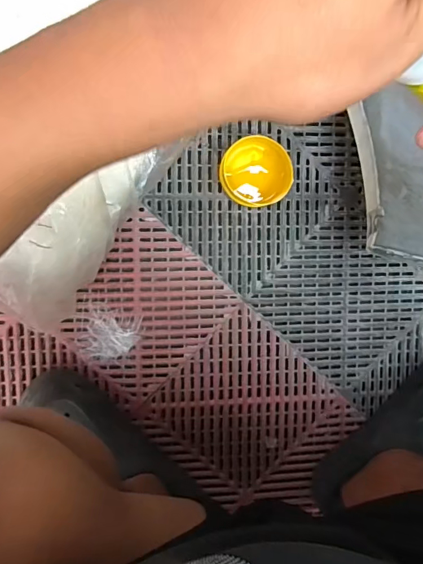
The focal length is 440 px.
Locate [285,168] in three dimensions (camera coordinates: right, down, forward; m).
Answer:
(0.096, -0.145, 0.535)

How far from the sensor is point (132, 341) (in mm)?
582

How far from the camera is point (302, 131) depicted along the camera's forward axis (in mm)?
556

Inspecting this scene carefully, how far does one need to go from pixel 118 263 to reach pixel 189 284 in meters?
0.096

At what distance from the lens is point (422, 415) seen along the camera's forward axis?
1.883ft

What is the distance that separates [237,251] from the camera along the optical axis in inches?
22.88

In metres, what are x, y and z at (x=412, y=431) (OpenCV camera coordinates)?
(0.255, 0.184, 0.552)

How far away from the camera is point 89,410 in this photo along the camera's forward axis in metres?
0.585

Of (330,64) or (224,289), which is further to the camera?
(224,289)

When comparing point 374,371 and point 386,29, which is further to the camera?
point 374,371

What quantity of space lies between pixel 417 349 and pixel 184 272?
352 mm

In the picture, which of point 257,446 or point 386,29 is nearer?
point 386,29

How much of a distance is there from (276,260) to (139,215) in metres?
0.190

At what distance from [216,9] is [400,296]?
1.810 feet

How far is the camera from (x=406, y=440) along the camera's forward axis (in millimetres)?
551

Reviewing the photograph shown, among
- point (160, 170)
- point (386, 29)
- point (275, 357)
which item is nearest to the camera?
point (386, 29)

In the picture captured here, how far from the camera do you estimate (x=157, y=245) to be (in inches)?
22.65

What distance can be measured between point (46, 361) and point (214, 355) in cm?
21.9

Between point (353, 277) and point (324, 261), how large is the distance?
4.8 centimetres

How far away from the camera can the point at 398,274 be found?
1.970ft

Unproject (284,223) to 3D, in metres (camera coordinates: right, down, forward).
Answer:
(0.100, -0.082, 0.576)

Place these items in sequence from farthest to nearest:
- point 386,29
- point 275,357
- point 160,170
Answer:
1. point 275,357
2. point 160,170
3. point 386,29

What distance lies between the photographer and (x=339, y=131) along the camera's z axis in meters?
0.556
